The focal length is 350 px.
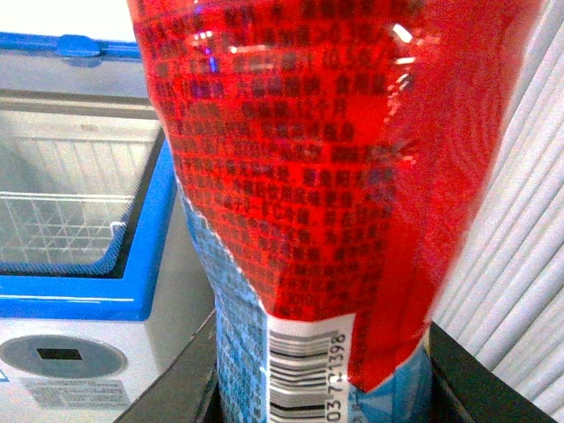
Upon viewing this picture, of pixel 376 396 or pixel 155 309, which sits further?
pixel 155 309

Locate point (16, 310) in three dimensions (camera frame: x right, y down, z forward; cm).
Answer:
(-21.9, 7.8, 28.6)

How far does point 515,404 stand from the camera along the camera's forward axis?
60 millimetres

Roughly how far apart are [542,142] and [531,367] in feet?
0.927

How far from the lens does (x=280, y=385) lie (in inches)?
2.29

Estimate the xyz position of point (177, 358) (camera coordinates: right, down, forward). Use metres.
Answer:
(-0.021, 0.029, 0.070)

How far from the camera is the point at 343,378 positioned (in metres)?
0.059

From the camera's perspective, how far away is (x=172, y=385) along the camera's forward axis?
0.209 feet

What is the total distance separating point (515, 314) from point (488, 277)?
2.62 inches

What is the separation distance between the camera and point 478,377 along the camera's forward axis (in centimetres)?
6.6

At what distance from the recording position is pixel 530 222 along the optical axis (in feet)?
1.452

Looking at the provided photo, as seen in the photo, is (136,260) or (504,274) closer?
(136,260)

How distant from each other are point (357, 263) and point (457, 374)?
0.033m

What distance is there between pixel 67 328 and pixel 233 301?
1.012ft

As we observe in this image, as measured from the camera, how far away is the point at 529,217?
0.444 meters

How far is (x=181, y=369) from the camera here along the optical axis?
0.067 metres

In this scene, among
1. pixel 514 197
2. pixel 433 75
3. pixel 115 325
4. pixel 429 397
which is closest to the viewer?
pixel 433 75

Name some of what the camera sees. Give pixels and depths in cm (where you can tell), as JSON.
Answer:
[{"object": "drink", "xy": [308, 176]}, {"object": "fridge", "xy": [89, 300], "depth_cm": 28.7}]
